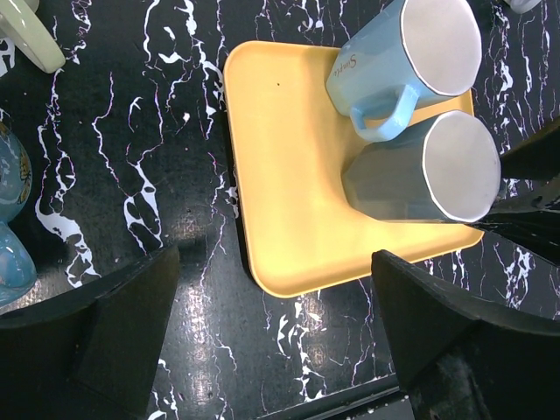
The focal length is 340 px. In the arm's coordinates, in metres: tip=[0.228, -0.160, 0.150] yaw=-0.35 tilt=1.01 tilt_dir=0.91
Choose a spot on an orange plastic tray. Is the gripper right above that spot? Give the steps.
Orange plastic tray: at (310, 242)
Going straight down, the gripper lands at: (202, 247)
Gap right in the picture ≈ 0.098 m
Gap up in the picture ≈ 0.005 m
Picture right, in the arm's axes = (cos(yaw), sin(yaw)) = (cos(-0.35), sin(-0.35)) = (0.939, -0.343)
Picture up, in the arm's axes = (-sin(yaw), cos(yaw)) = (0.343, 0.939)
Move = gap right × picture right + gap up × picture up = 0.098 × (0.939, -0.343) + 0.005 × (0.343, 0.939) = (0.094, -0.029) m
New position = tip + move = (0.228, -0.160) + (0.094, -0.029) = (0.322, -0.189) m
Distance to move = √(0.094² + (-0.029)²) = 0.098 m
Lined up (within 0.02 m)? 0.098 ≥ 0.02, so no
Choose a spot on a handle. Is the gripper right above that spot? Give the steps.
Handle: at (395, 124)
Going straight down, the gripper lands at: (202, 247)
Gap right in the picture ≈ 0.109 m
Gap up in the picture ≈ 0.089 m
Picture right, in the arm's axes = (cos(yaw), sin(yaw)) = (cos(-0.35), sin(-0.35)) = (0.939, -0.343)
Picture up, in the arm's axes = (-sin(yaw), cos(yaw)) = (0.343, 0.939)
Move = gap right × picture right + gap up × picture up = 0.109 × (0.939, -0.343) + 0.089 × (0.343, 0.939) = (0.133, 0.046) m
New position = tip + move = (0.228, -0.160) + (0.133, 0.046) = (0.361, -0.114) m
Distance to move = √(0.133² + 0.046²) = 0.141 m
Lined up (within 0.02 m)? 0.141 ≥ 0.02, so no
